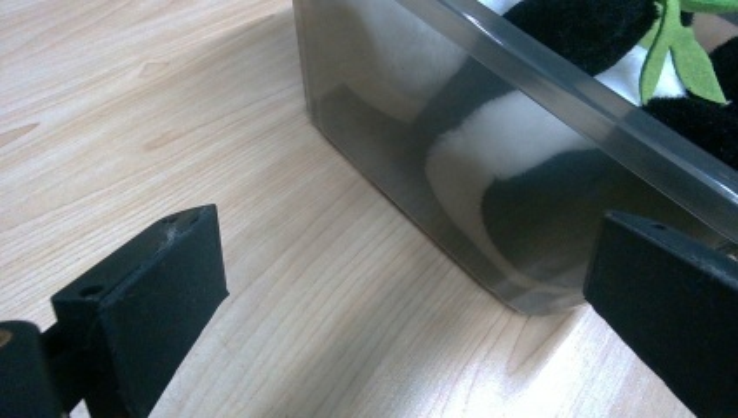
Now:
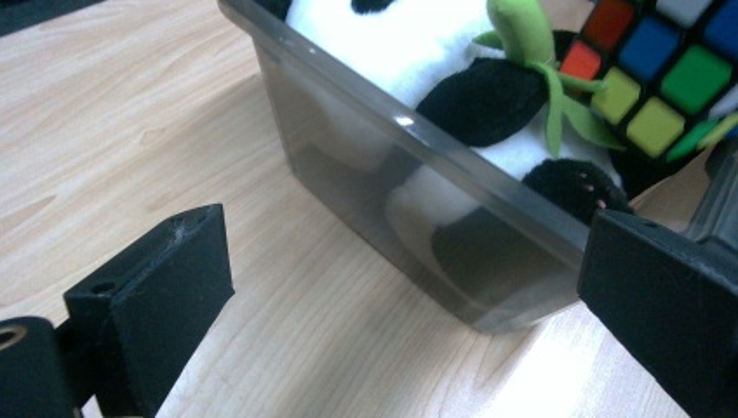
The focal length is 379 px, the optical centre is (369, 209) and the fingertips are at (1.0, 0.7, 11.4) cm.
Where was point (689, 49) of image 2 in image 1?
out of view
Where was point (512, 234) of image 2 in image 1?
[621, 180]
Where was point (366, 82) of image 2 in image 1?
out of view
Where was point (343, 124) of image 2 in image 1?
[391, 49]
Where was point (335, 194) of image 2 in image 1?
[360, 147]
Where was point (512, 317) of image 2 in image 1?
[558, 298]
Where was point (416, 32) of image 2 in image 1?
out of view
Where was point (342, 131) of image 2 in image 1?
[387, 59]
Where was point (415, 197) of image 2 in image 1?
[471, 142]
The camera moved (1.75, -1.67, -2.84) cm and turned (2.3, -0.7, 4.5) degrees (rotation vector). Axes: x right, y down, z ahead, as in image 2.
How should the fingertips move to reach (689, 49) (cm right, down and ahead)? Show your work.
Match in image 1: out of view, so can't triangulate
Depth: about 12.7 cm
Right of the camera = (x - centre x) * depth / focal length = (689 - 369) * 12.7 / 379 = 10.7 cm
Down from the camera = (y - centre y) * depth / focal length = (49 - 209) * 12.7 / 379 = -5.4 cm
Offset = (right, down, depth) - fingertips = (10.7, -5.4, 12.7) - (1.0, 0.7, 11.4) = (9.7, -6.1, 1.3) cm
Between the fingers? no
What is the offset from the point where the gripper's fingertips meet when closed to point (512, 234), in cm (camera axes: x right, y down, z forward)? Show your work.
Match in image 1: (621, 180)
Lens distortion: small
Corrected for the turn = (621, 180) rotated by (-2.3, 0.7, -4.5) degrees = (624, 175)
Parallax in x = 624 - 512 = 112 px
Pixels from centre = 624 - 369 = 255 px
Depth = (focal length * move right - pixels from centre * move ahead) / parallax = (379 * 1.75 - 255 * (-2.84)) / 112 = (663.25 - (-724.2)) / 112 = 1387.45 / 112 = 12.4 cm
Right of the camera = (x - centre x) * depth / focal length = (512 - 369) * 12.4 / 379 = 4.7 cm
Down from the camera = (y - centre y) * depth / focal length = (234 - 209) * 12.4 / 379 = 0.8 cm
Offset = (right, down, depth) - fingertips = (4.7, 0.8, 12.4) - (1.0, 0.7, 11.4) = (3.7, 0.1, 1.0) cm
Between the fingers? maybe
